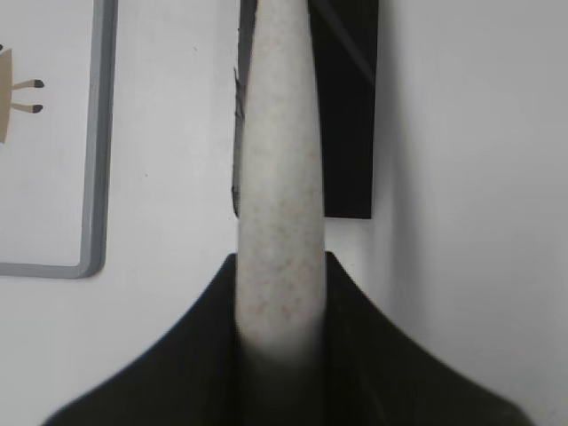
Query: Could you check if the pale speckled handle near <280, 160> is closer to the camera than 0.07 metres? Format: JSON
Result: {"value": false}
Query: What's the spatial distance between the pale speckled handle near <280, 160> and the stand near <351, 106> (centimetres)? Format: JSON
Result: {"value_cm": 17.5}
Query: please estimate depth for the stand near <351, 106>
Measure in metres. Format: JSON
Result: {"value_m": 0.252}
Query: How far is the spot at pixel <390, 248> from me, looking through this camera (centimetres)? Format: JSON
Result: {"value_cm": 25.2}
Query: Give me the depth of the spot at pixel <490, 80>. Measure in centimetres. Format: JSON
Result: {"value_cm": 24.6}
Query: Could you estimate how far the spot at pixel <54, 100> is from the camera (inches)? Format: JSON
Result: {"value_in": 10.9}
